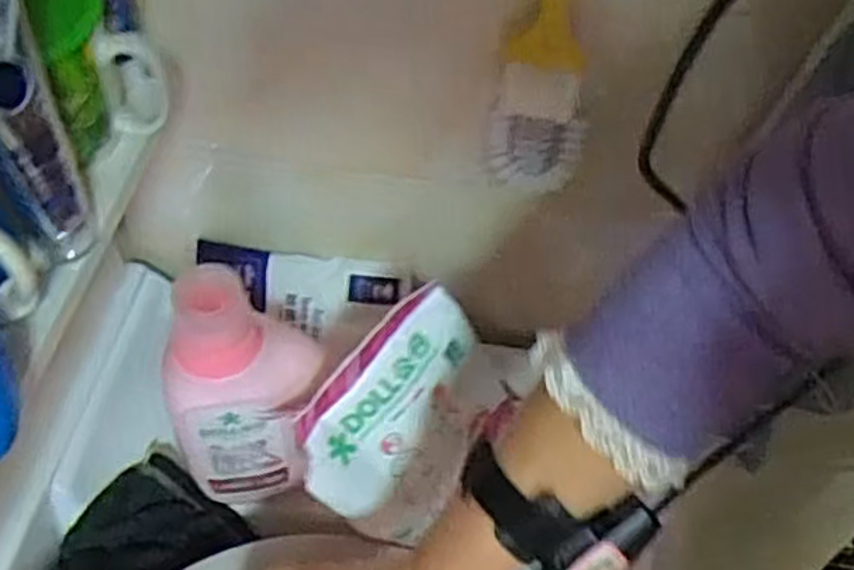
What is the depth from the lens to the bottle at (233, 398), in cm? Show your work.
Edges: (228, 267), (229, 504)
Physical span parallel to the image plane: about 16.6 cm
Span in the image = sqrt((229 - 228)^2 + (504 - 267)^2) = 237 px
Focal length: about 870 px
Depth = focal length * physical span / span in the image = 870 * 16.6 / 237 = 60.9 cm
